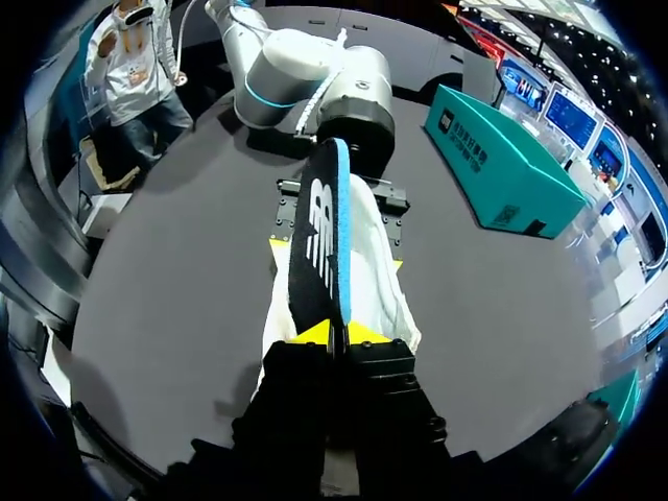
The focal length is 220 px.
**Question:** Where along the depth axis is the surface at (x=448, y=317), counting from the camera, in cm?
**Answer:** Its depth is about 22.1 cm.

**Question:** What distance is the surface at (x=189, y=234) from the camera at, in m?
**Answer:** Roughly 0.240 m from the viewpoint.

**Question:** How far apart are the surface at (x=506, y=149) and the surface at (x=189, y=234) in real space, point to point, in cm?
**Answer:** I get 46.8 cm.

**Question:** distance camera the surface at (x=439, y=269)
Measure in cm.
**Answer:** 26.0 cm, roughly.

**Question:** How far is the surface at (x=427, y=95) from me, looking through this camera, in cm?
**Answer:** About 200.1 cm.

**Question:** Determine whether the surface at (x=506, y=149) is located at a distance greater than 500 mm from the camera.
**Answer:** no

